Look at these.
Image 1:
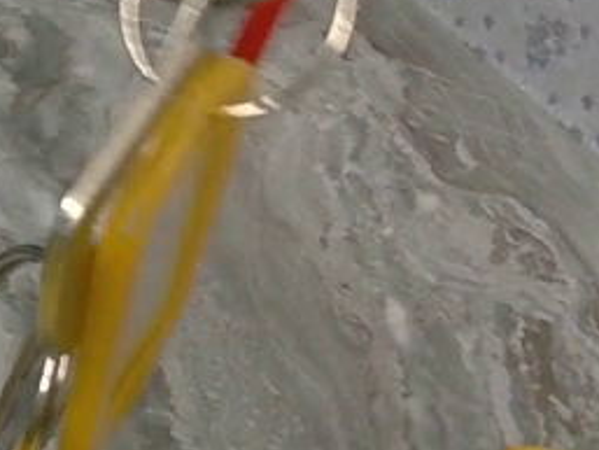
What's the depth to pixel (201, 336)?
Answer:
457 mm
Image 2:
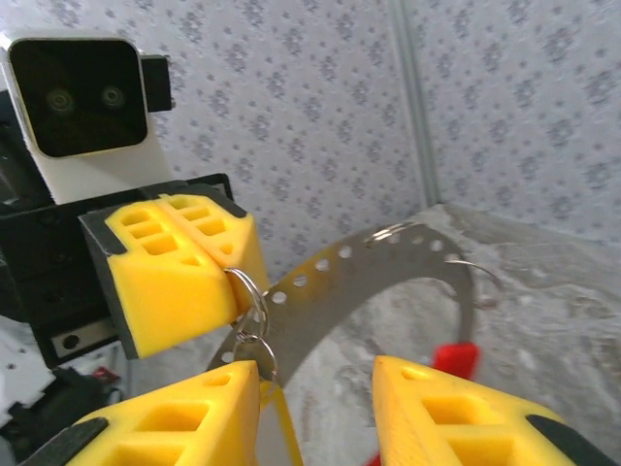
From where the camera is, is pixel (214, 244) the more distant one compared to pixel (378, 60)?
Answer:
No
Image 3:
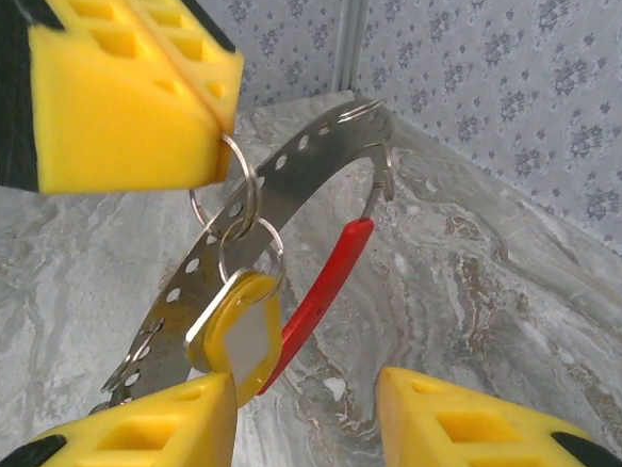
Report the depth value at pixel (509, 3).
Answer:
584 mm
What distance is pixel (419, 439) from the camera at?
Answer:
66 mm
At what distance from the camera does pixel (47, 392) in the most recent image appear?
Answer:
340 mm
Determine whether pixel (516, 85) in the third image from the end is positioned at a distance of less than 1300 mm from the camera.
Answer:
Yes
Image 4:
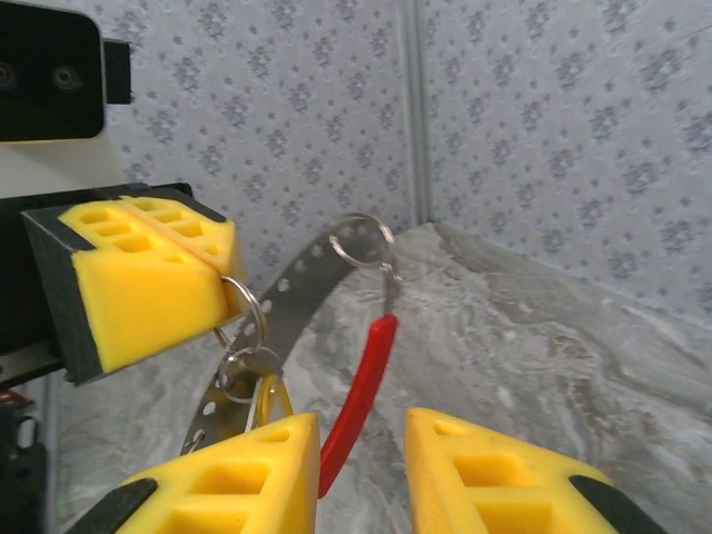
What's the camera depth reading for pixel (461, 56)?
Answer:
747 mm
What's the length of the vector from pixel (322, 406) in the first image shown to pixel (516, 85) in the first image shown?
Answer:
392 mm
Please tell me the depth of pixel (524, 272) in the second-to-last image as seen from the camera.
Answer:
498 mm
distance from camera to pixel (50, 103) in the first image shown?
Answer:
557 mm
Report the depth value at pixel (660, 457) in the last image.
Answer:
396 mm
